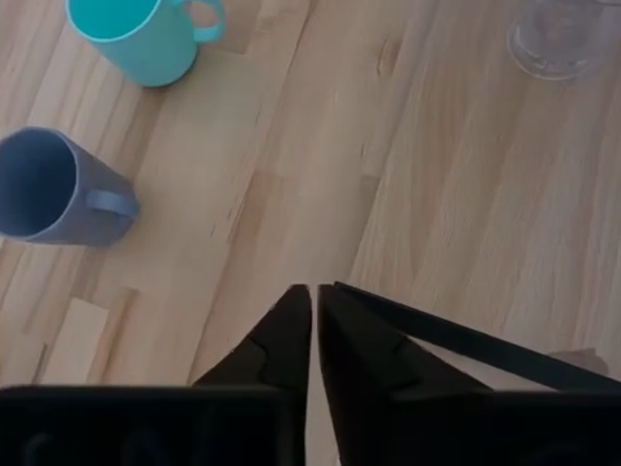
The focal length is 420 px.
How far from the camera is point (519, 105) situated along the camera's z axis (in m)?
0.333

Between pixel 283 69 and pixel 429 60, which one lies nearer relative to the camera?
pixel 429 60

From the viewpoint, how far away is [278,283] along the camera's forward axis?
36.7 centimetres

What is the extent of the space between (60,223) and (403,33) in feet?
1.090

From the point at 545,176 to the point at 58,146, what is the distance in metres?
0.378

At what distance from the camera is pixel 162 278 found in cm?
37.7

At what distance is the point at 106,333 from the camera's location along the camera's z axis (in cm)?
37.5

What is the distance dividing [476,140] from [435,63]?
0.230ft

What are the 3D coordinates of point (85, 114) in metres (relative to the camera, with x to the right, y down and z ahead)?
(-0.229, -0.121, 0.411)

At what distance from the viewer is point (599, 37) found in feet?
1.110

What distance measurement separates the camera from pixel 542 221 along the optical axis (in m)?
0.319

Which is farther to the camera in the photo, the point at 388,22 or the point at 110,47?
the point at 388,22

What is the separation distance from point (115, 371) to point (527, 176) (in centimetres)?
38.0

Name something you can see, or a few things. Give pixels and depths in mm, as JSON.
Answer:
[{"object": "grey-blue mug", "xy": [41, 204], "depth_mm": 352}, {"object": "cyan mug", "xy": [146, 35], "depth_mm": 324}]

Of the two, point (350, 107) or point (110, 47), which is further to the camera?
point (350, 107)

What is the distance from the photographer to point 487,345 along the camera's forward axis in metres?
0.309

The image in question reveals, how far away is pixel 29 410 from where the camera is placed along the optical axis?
1.29 inches

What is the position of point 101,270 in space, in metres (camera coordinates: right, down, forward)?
(-0.198, 0.036, 0.385)
